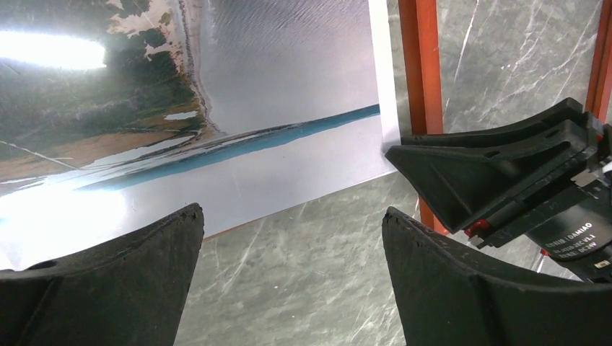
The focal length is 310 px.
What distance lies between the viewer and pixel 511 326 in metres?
0.057

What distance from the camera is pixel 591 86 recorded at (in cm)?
42.1

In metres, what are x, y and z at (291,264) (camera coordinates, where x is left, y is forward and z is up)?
(0.012, 0.282, -0.081)

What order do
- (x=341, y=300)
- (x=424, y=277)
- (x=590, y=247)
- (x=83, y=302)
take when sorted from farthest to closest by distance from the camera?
(x=341, y=300) → (x=590, y=247) → (x=424, y=277) → (x=83, y=302)

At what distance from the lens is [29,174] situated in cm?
17.2

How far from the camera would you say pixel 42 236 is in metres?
0.184

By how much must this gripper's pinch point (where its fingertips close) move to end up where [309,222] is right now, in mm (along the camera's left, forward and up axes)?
(-10, 127, -24)

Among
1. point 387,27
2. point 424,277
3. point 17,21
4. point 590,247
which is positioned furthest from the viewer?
point 387,27

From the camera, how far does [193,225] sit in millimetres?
135

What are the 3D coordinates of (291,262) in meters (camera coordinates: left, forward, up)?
(0.012, 0.281, -0.079)

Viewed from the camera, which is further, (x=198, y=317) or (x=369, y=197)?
(x=369, y=197)

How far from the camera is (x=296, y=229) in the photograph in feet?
0.892

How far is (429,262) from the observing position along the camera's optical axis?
0.302 feet

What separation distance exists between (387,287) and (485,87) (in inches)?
9.58

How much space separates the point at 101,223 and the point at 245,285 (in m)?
0.123

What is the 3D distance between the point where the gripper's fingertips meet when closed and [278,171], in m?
0.098

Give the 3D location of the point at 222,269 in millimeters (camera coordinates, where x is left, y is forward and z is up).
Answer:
(67, 251, -77)

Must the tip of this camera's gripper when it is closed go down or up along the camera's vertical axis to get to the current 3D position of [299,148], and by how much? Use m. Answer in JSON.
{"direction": "up", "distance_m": 0.038}

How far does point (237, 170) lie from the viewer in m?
0.228

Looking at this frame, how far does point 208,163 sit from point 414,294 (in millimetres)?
160

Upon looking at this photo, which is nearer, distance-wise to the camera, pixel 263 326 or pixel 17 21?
pixel 17 21

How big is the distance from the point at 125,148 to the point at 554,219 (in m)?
0.265

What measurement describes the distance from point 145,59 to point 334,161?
0.514 ft

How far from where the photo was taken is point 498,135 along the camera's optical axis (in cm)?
22.2

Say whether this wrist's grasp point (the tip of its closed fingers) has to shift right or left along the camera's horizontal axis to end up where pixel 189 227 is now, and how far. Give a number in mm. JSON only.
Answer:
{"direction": "left", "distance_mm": 42}

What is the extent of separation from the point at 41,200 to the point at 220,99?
120mm

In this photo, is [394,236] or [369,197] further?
[369,197]
